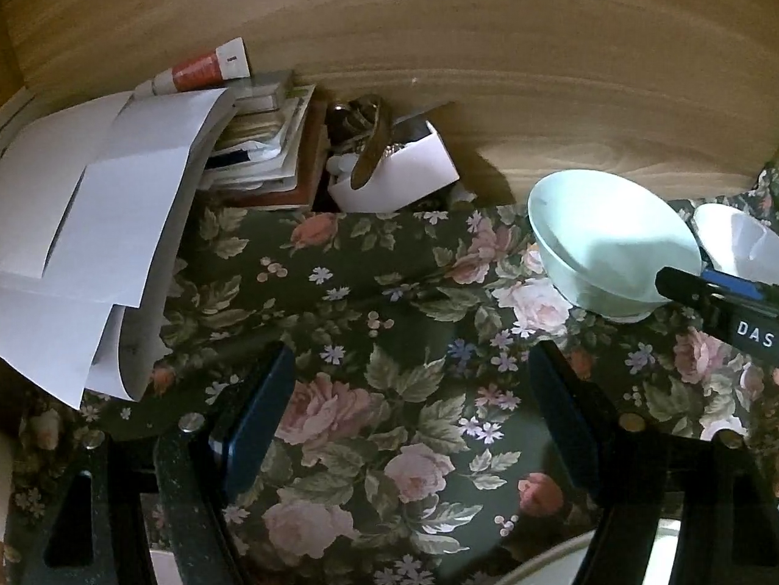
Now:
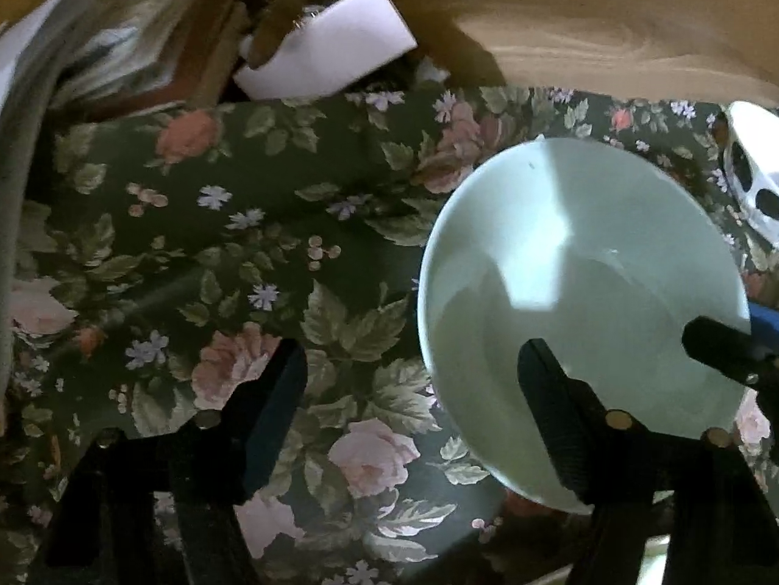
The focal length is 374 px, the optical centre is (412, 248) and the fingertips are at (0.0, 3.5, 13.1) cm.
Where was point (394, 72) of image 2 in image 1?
[437, 194]
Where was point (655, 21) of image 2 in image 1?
[631, 140]
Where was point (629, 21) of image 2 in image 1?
[610, 142]
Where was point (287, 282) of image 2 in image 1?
[352, 344]
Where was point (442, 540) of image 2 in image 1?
[472, 535]
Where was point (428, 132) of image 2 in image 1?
[463, 239]
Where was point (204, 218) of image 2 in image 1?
[308, 290]
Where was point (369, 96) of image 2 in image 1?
[426, 213]
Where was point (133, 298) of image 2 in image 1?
[216, 348]
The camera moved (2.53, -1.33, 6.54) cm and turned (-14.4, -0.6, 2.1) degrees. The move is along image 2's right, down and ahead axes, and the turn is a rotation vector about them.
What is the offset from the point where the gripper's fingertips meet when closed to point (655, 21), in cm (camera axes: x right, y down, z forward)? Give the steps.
Match in image 1: (631, 140)
Lens distortion: too large to triangulate
Estimated depth: about 18.4 cm
Right of the camera: about 17.0 cm
Down from the camera: about -15.8 cm
From the fingertips = (right, down, depth) - fingertips = (17.0, -15.8, 18.4) - (0.0, 3.5, 13.1) = (17.0, -19.3, 5.3) cm
Between the fingers? no
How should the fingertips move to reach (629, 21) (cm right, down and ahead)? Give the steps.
Match in image 1: (610, 142)
Lens distortion: too large to triangulate
Estimated depth: about 18.7 cm
Right of the camera: about 14.7 cm
Down from the camera: about -15.4 cm
From the fingertips = (right, down, depth) - fingertips = (14.7, -15.4, 18.7) - (0.0, 3.5, 13.1) = (14.7, -18.9, 5.6) cm
Between the fingers? no
